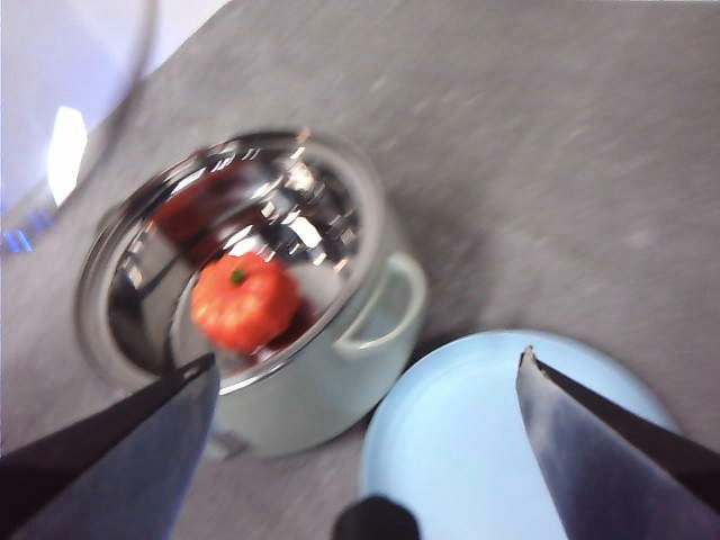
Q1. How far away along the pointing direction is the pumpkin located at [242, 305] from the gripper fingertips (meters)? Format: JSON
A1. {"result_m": 0.213}

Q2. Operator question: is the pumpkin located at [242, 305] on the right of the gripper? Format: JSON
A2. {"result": false}

